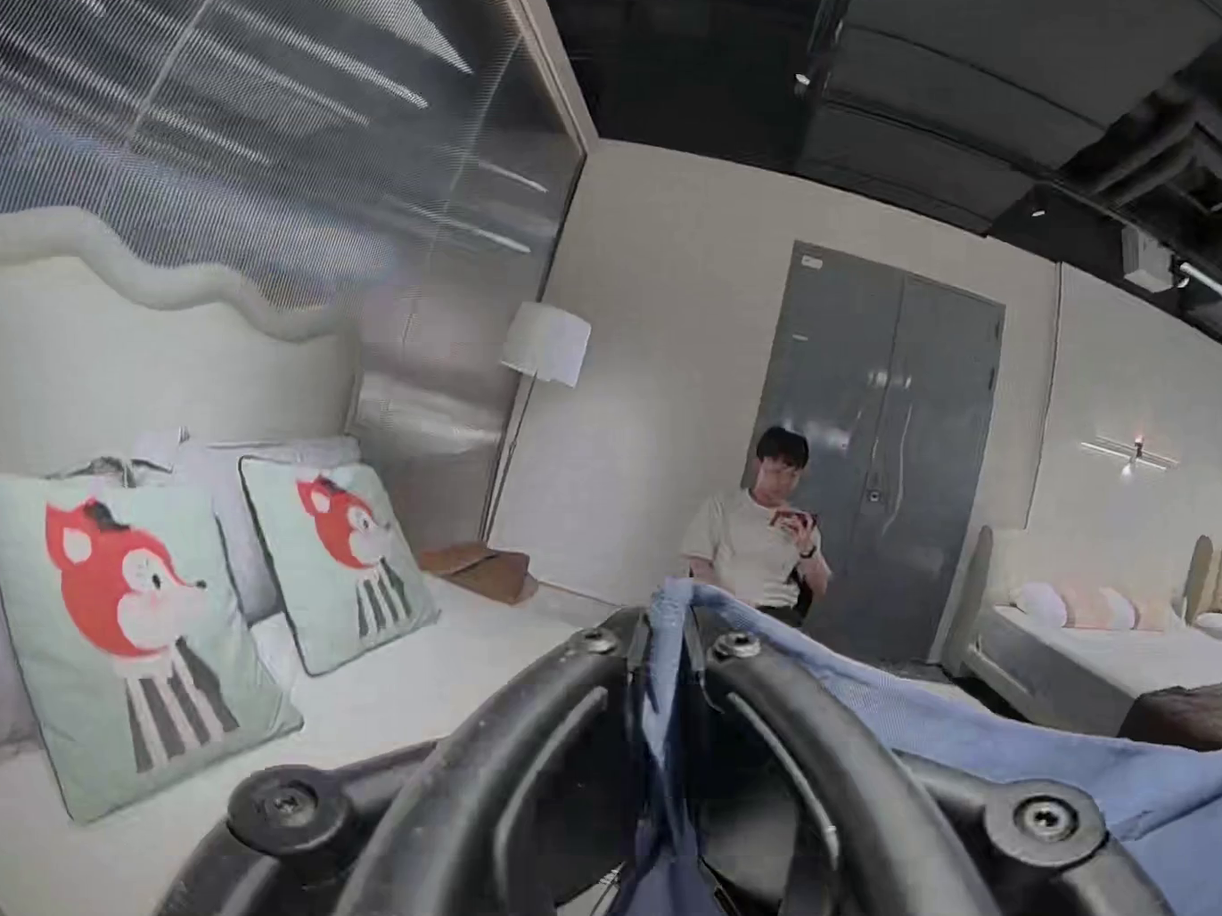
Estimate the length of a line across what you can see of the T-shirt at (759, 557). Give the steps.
True size ≈ 47.1 cm
Endpoints: (700, 509), (797, 588)
Apparent size = √((797 - 700)² + (588 - 509)²) = 125 px
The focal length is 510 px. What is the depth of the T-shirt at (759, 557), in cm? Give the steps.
Distance = focal length × true size / apparent size = 510 × 47.1 / 125 = 192.2 cm
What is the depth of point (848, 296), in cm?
287.0
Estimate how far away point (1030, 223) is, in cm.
285.5
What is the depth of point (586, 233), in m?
2.96
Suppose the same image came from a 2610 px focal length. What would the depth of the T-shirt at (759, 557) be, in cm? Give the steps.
Distance = focal length × true size / apparent size = 2610 × 47.1 / 125 = 983.4 cm
